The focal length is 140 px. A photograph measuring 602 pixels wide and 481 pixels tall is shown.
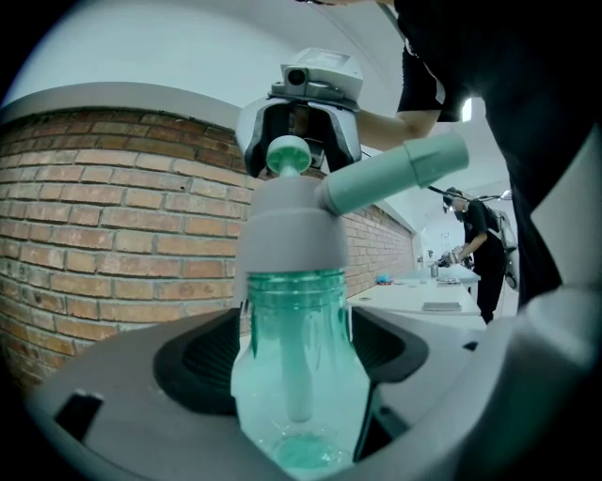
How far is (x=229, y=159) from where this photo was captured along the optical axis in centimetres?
42.7

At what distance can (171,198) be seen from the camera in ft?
1.00

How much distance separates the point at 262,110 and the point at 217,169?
387 mm

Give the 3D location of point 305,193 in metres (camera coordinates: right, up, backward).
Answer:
(0.003, 0.023, -0.066)

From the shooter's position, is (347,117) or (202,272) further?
(202,272)

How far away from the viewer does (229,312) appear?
7.4 cm

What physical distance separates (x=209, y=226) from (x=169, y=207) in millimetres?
124

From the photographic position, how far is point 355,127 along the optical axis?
0.11 meters

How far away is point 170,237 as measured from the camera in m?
0.29

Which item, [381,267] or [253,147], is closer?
[253,147]

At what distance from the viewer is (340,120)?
0.355 ft

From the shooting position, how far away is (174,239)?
30.1 centimetres

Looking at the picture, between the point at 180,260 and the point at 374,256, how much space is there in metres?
1.18

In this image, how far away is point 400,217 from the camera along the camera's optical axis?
1.45 metres

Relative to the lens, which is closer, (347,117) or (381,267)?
(347,117)

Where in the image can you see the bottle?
(296,376)

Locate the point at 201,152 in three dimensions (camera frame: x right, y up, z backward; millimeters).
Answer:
(-314, 285, -365)

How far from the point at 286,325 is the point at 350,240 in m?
0.83
